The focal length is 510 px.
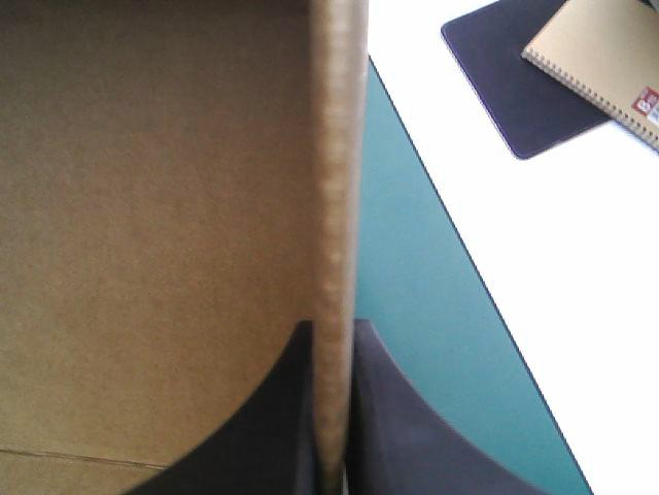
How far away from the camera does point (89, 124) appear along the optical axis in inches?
6.54

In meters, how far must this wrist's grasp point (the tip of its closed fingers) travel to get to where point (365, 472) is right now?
0.052

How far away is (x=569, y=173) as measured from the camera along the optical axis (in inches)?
18.01

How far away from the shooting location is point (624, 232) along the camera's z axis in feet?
1.440

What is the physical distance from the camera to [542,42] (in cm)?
48.7

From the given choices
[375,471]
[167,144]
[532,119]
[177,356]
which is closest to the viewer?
[375,471]

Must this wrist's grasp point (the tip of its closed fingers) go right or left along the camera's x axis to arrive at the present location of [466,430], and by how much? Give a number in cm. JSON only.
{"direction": "right", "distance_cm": 9.6}

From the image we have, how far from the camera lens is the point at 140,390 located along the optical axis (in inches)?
7.71

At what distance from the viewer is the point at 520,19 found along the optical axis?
1.637 ft

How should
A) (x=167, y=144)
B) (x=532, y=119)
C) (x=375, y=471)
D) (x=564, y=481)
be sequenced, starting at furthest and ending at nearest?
(x=532, y=119)
(x=564, y=481)
(x=167, y=144)
(x=375, y=471)

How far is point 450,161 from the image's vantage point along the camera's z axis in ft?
1.522

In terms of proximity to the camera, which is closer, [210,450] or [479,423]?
[210,450]

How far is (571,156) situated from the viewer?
46.2 centimetres

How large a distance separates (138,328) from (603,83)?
1.518ft

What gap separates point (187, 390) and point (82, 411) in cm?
4.6

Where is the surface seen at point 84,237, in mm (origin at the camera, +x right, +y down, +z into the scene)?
(-85, 5, 178)

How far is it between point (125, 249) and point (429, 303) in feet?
0.845

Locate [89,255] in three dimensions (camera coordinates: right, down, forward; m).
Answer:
(-0.084, 0.011, 0.180)

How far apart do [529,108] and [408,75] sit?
4.58 inches

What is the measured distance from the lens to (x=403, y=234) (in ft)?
1.298

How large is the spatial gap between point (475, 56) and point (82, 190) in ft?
1.363

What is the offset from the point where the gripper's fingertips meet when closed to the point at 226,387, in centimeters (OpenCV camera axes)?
(-4.0, 2.9, 6.8)

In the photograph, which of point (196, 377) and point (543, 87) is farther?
point (543, 87)

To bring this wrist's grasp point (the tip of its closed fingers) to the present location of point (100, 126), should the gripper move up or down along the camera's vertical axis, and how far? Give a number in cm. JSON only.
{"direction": "up", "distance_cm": 6.4}

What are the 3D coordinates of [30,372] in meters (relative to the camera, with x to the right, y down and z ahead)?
(-0.116, 0.058, 0.199)

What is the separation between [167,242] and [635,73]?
47.3 cm

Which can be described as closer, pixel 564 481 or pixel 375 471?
pixel 375 471
